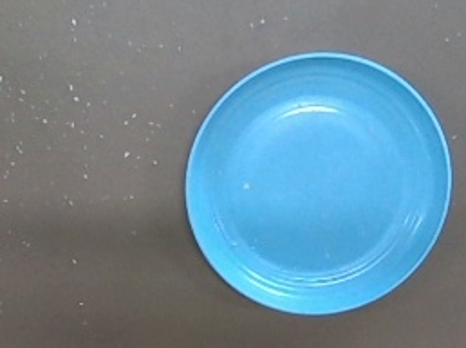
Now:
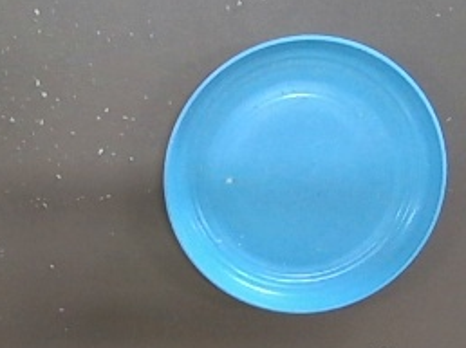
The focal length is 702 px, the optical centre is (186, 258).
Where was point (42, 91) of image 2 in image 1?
[74, 95]
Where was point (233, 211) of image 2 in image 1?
[249, 216]
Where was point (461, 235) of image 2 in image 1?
[463, 247]
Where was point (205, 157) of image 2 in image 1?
[224, 164]
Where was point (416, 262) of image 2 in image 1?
[419, 271]
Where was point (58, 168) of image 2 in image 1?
[86, 169]
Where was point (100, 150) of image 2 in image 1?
[126, 153]
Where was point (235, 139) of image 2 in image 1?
[254, 148]
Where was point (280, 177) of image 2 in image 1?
[295, 185]
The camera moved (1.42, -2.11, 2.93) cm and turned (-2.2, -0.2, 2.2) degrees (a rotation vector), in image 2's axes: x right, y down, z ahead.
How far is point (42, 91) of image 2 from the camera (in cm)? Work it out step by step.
Same point in image 1: (74, 95)
Lens distortion: small
Without the rotation = (74, 95) rotated by (2.2, 0.2, -2.2) degrees = (69, 71)
Disparity in x = 69 - 42 = 27 px
Pixels from centre = 69 - 186 = -117 px
Depth = (focal length * move right - pixels from centre * move ahead) / disparity = (702 * 1.42 - (-117) * 2.93) / 27 = (996.84 - (-342.81)) / 27 = 1339.65 / 27 = 49.6 cm
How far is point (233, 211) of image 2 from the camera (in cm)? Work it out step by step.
Same point in image 1: (249, 216)
Lens distortion: small
Without the rotation = (249, 216) rotated by (2.2, 0.2, -2.2) degrees = (249, 186)
Disparity in y = 186 - 211 = -25 px
Pixels from centre = 186 - 258 = -72 px
Depth = (focal length * move down - pixels from centre * move ahead) / disparity = (702 * (-2.11) - (-72) * 2.93) / (-25) = (-1481.22 - (-210.96)) / (-25) = -1270.26 / (-25) = 50.8 cm
